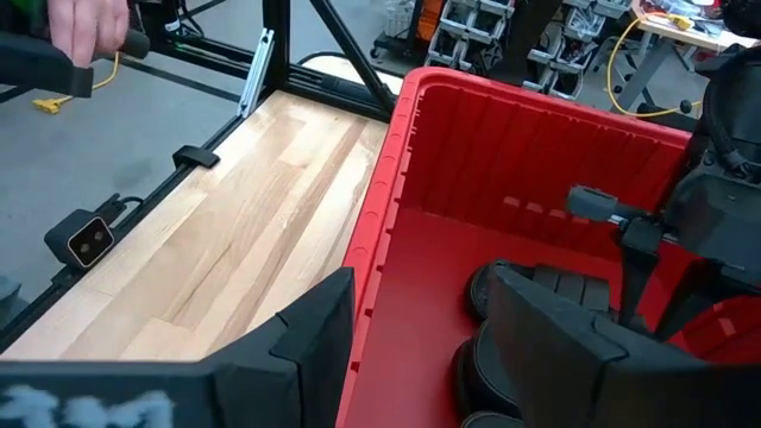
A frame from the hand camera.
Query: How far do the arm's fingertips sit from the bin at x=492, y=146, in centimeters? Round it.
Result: 39 cm
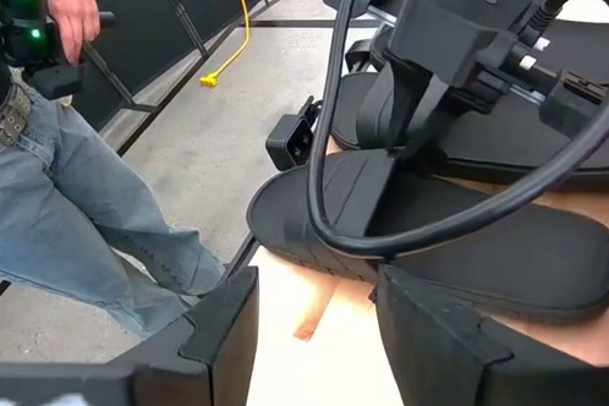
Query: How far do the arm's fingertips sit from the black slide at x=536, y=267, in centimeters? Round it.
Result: 23 cm
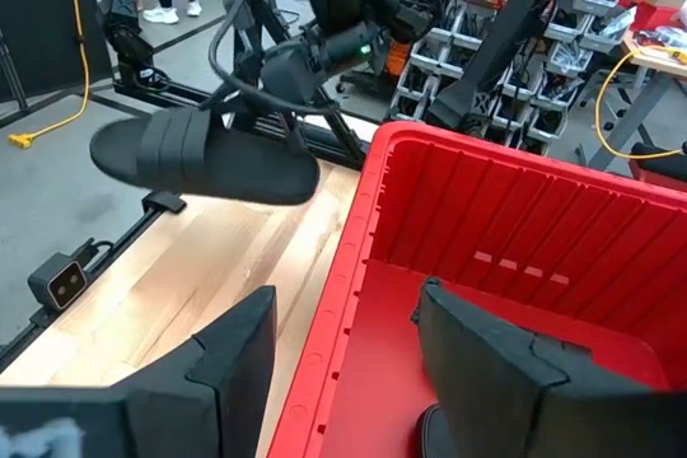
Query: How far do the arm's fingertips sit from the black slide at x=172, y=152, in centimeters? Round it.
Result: 38 cm
